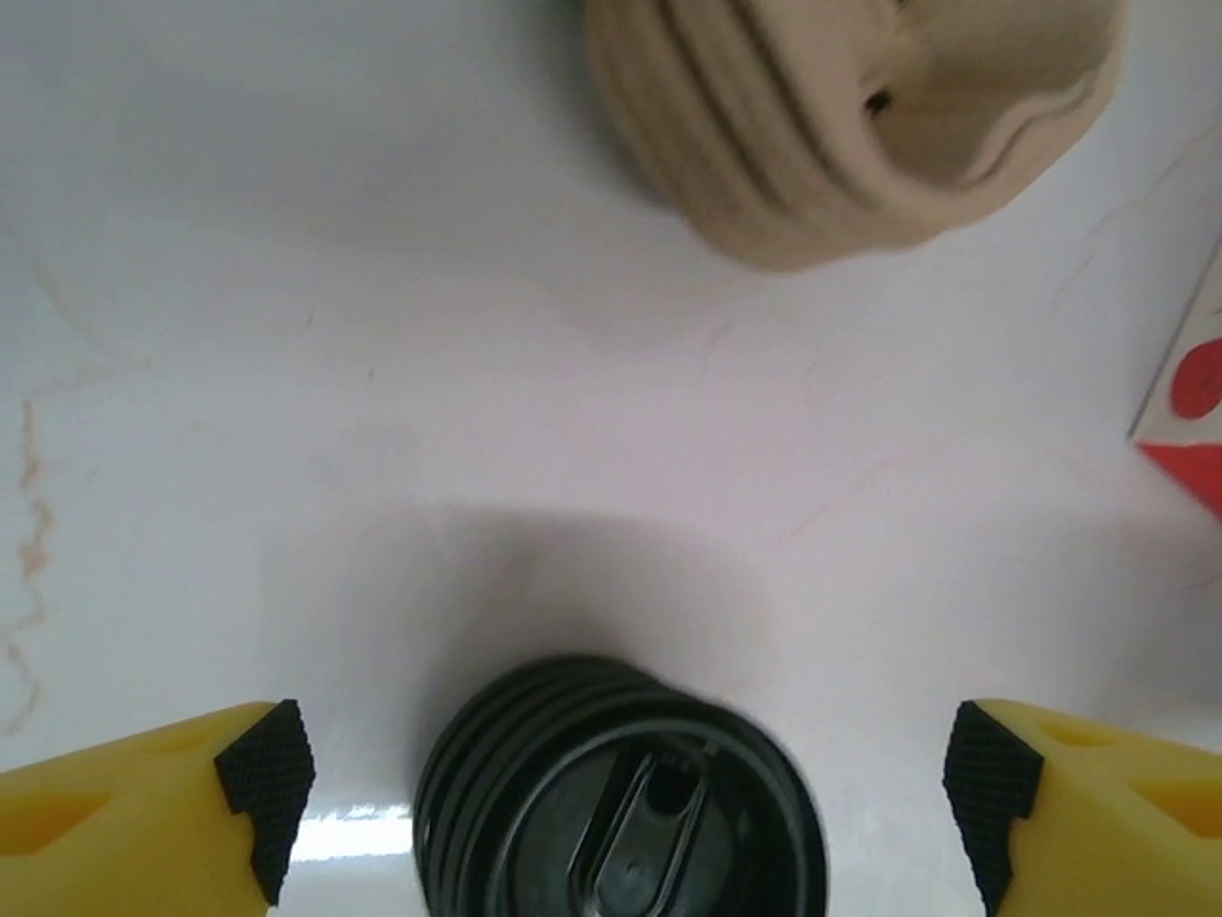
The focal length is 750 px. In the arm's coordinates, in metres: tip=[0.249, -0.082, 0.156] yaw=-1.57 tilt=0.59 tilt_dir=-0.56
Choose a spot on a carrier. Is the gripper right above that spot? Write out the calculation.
Carrier: at (841, 115)
Where the gripper would land: (468, 592)
Error right in the picture ≈ 0.061 m
Error up in the picture ≈ 0.106 m
Picture right, in the arm's axes = (cos(yaw), sin(yaw)) = (cos(-1.57), sin(-1.57)) = (0.001, -1.000)
Picture up, in the arm's axes = (-sin(yaw), cos(yaw)) = (1.000, 0.001)
Move = error right · picture right + error up · picture up = 0.061 · (0.001, -1.000) + 0.106 · (1.000, 0.001) = (0.106, -0.061) m
Goal = tip + move = (0.249, -0.082) + (0.106, -0.061) = (0.355, -0.143) m
Distance to move = √(0.106² + (-0.061)²) = 0.122 m
Lined up (within 0.02 m)? 0.122 ≥ 0.02, so no
